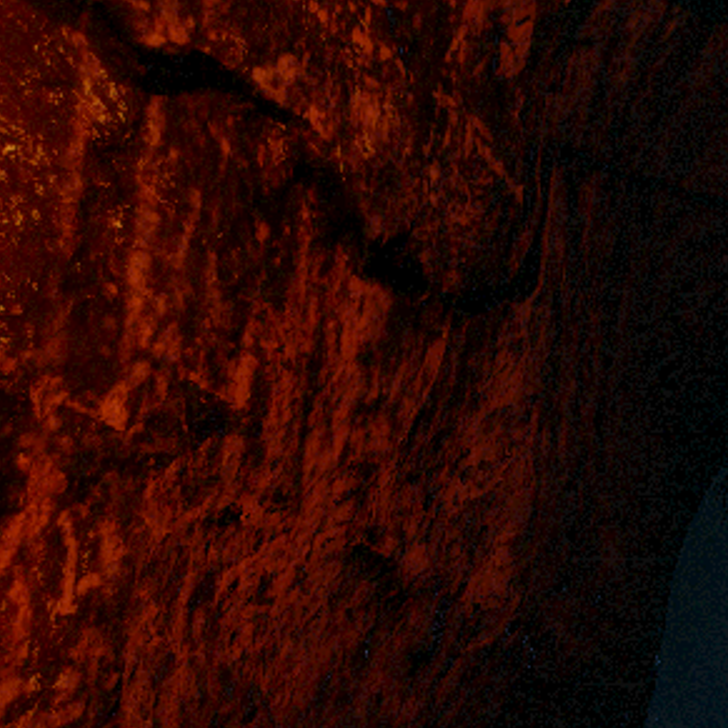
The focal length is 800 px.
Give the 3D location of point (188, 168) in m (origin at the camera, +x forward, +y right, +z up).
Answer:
(1.31, -0.28, 0.31)

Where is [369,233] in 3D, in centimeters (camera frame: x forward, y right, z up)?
(159, 1, 25)

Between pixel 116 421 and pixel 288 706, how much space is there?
78cm

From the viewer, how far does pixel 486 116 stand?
71.8 inches

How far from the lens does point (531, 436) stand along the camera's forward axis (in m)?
2.28

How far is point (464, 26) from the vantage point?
1696mm

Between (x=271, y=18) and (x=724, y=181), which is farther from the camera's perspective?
(x=724, y=181)

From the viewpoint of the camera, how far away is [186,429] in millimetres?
1321

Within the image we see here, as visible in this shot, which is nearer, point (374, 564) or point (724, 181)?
point (374, 564)

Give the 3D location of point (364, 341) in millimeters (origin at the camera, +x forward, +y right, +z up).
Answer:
(1604, 3, 39)

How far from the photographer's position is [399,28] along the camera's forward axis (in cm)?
162

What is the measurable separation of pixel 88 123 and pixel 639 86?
1987 mm

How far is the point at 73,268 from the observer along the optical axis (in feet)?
3.83

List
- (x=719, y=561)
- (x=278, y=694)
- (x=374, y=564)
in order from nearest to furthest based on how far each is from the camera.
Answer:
(x=278, y=694), (x=374, y=564), (x=719, y=561)

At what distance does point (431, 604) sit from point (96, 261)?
1.27m

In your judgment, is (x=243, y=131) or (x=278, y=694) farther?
(x=278, y=694)

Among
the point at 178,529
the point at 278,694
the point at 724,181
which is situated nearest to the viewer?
the point at 178,529

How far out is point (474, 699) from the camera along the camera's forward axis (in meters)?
2.28

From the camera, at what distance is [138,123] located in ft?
4.11

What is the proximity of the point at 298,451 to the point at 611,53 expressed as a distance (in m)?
1.70

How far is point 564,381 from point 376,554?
99 cm

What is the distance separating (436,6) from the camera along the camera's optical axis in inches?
65.1

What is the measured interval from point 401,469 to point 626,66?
1.55 metres
